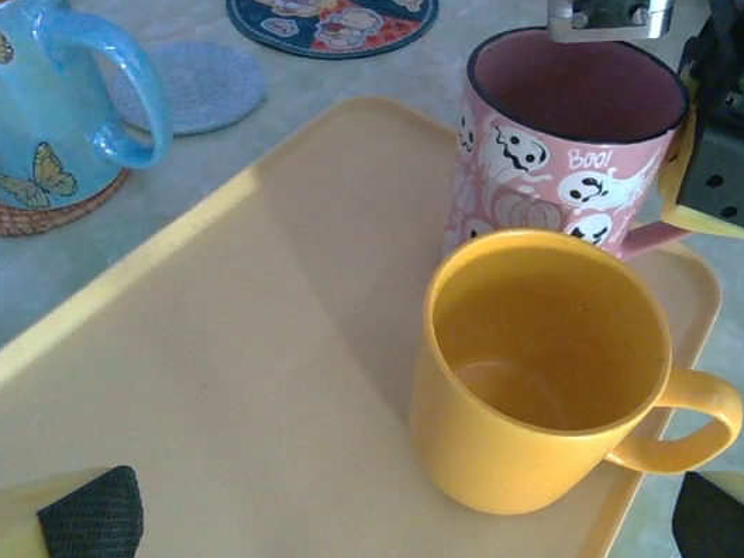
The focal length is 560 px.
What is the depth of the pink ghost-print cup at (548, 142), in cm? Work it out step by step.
Physical size: about 8.0 cm
Edge pixels: (457, 141), (670, 144)
Apparent size = sqrt((670 - 457)^2 + (144 - 141)^2) = 213 px
Depth = focal length * physical size / apparent size = 560 * 8.0 / 213 = 21.0 cm
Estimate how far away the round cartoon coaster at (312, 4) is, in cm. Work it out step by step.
Physical size: about 17.9 cm
Edge pixels: (227, 5), (437, 5)
Apparent size = 437 - 227 = 210 px
Depth = focal length * physical size / apparent size = 560 * 17.9 / 210 = 47.7 cm
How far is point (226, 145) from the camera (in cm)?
36.8
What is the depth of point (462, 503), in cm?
23.9
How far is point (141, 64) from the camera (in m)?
0.263
